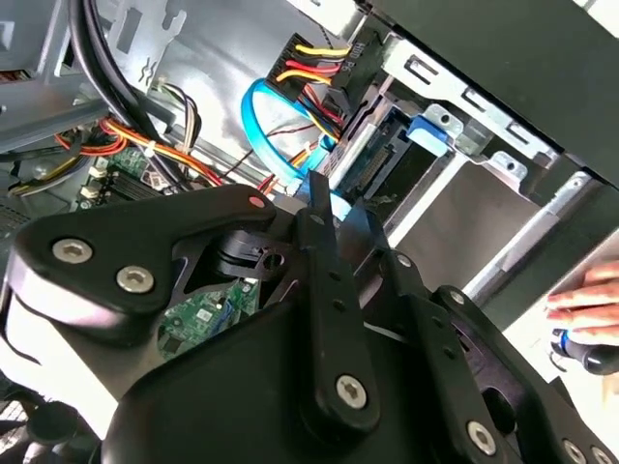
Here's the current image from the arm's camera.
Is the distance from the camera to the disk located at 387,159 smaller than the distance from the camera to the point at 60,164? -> Yep
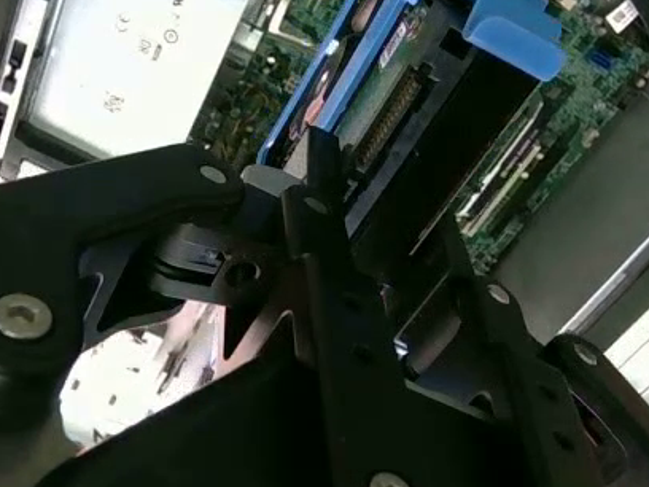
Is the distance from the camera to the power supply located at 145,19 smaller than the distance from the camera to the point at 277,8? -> Yep
